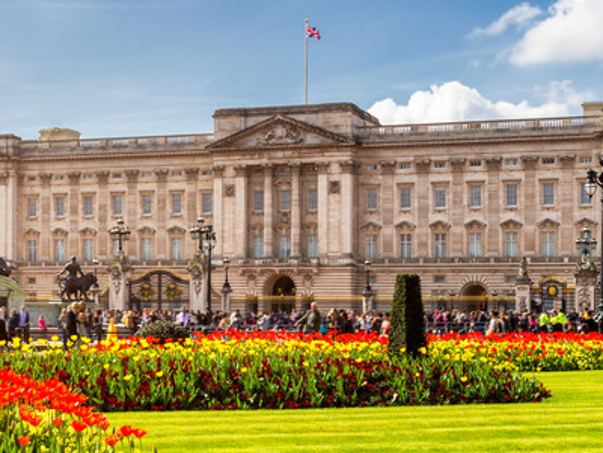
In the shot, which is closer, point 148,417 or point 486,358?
point 148,417

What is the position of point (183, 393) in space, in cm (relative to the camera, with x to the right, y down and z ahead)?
(-171, 242, 1544)

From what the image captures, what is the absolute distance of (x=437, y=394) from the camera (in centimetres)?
1652

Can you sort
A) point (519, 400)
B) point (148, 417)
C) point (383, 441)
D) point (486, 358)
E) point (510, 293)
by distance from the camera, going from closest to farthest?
point (383, 441)
point (148, 417)
point (519, 400)
point (486, 358)
point (510, 293)

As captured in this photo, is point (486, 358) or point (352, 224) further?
point (352, 224)

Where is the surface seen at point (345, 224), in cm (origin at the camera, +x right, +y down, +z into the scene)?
(320, -16, 7831)

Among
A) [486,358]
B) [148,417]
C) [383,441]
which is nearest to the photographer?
[383,441]

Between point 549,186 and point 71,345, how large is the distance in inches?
2431

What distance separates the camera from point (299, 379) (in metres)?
16.1

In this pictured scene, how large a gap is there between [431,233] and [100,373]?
212 feet

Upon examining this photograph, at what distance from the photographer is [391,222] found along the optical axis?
79.7 metres

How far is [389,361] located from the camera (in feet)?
57.2

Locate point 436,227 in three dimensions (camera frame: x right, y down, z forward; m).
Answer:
(9.75, 0.07, 78.97)

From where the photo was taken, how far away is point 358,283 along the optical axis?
78.7 m

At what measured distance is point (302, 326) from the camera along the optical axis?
99.9ft

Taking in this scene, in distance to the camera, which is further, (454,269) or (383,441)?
(454,269)

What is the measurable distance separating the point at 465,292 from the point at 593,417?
63.8m

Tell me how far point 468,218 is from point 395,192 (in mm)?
5493

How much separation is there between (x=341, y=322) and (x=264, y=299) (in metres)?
44.4

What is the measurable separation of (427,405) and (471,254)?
63.0 metres

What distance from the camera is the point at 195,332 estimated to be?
28308mm

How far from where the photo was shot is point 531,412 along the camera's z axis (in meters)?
15.1

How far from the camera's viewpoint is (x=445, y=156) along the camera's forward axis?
78.6 meters
